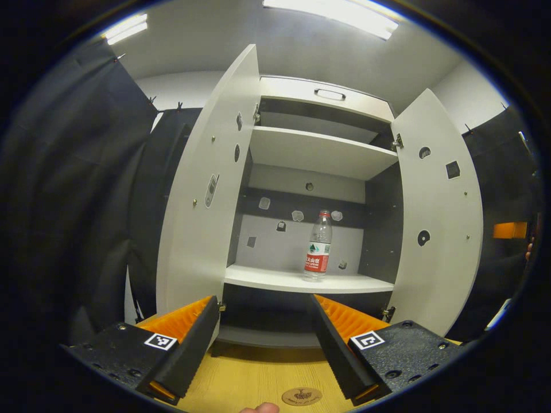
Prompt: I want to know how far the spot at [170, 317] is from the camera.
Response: Approximately 8.7 centimeters.

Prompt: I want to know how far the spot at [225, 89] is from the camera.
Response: Approximately 21.8 centimeters.

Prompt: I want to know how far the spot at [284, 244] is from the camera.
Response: Approximately 67.8 centimeters.

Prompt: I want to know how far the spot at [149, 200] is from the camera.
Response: Approximately 81.2 centimeters.

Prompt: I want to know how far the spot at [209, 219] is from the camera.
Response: Approximately 26.2 centimeters.

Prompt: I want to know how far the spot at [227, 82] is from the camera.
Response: Approximately 21.6 centimeters.

